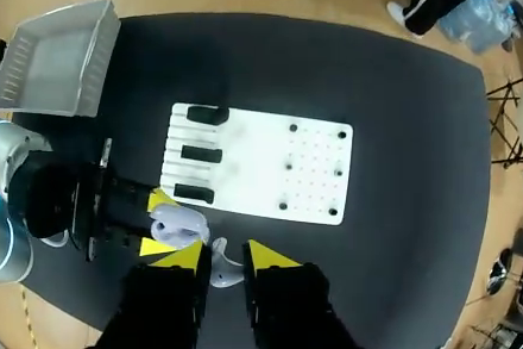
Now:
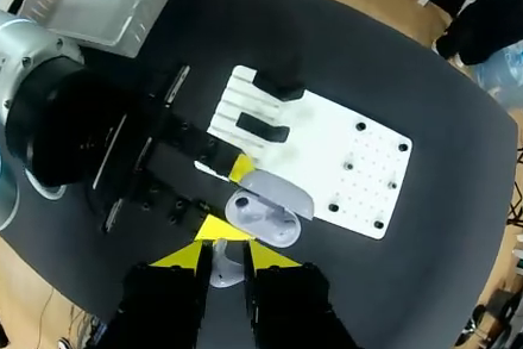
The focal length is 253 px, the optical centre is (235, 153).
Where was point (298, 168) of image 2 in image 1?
[243, 180]
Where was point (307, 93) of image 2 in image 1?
[234, 112]
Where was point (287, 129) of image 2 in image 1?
[220, 150]
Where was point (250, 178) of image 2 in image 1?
[158, 208]
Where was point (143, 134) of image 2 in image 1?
[92, 192]
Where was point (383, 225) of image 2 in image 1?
[337, 211]
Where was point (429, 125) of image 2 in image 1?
[369, 105]
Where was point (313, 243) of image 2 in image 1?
[274, 240]
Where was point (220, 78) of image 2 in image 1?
[164, 117]
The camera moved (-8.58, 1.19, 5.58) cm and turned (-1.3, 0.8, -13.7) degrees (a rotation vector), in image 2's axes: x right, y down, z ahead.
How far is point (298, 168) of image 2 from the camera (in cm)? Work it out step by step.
Same point in image 1: (243, 180)
Lens distortion: small
With the camera's turn undone = (243, 180) rotated by (1.3, -0.8, 13.7) degrees = (234, 175)
Parallax in x = 234 - 298 = -64 px
Pixels from centre = 234 - 235 = -1 px
Depth = (focal length * move right - pixels from centre * move ahead) / parallax = (253 * (-8.58) - (-1) * 5.58) / (-64) = (-2170.74 - (-5.58)) / (-64) = -2165.16 / (-64) = 33.8 cm
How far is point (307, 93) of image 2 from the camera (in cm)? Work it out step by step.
Same point in image 1: (234, 112)
Lens distortion: small
With the camera's turn undone = (234, 112) rotated by (1.3, -0.8, 13.7) degrees = (241, 107)
Parallax in x = 241 - 307 = -66 px
Pixels from centre = 241 - 235 = 6 px
Depth = (focal length * move right - pixels from centre * move ahead) / parallax = (253 * (-8.58) - 6 * 5.58) / (-66) = (-2170.74 - 33.48) / (-66) = -2204.22 / (-66) = 33.4 cm
